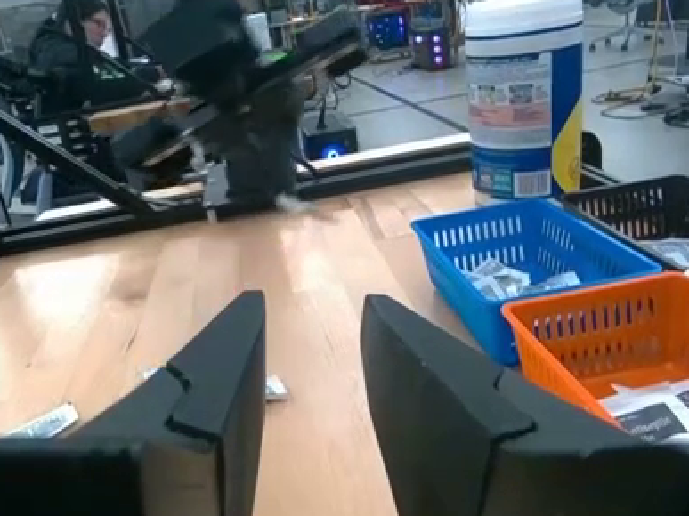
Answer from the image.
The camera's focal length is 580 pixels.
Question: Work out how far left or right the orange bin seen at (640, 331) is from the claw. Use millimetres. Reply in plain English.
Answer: About 229 mm to the right, I think.

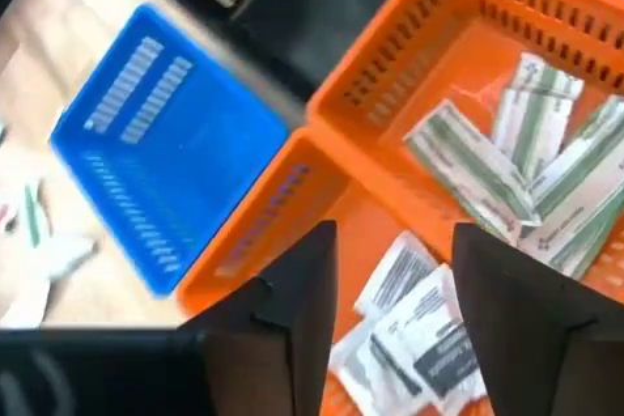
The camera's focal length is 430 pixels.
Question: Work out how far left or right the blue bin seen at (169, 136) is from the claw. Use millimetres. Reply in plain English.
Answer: About 146 mm to the left, I think.

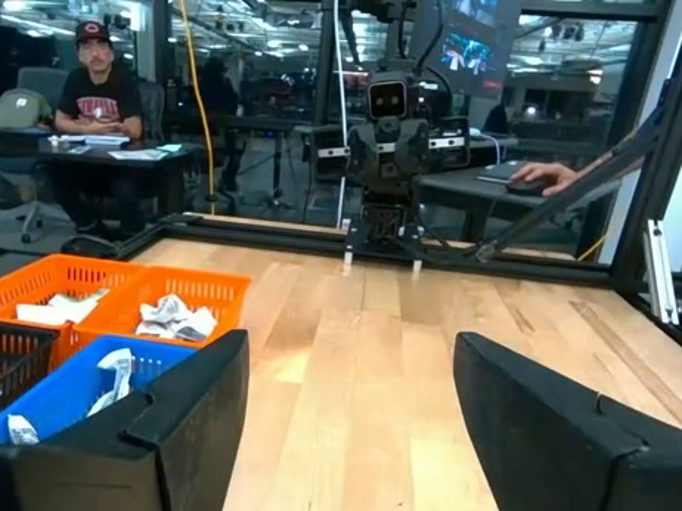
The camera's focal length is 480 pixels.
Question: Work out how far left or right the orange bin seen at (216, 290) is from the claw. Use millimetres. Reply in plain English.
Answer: About 99 mm to the left, I think.

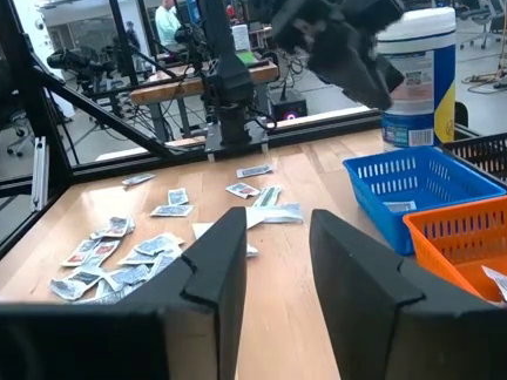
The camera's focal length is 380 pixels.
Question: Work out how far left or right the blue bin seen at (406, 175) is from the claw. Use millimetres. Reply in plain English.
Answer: About 200 mm to the right, I think.

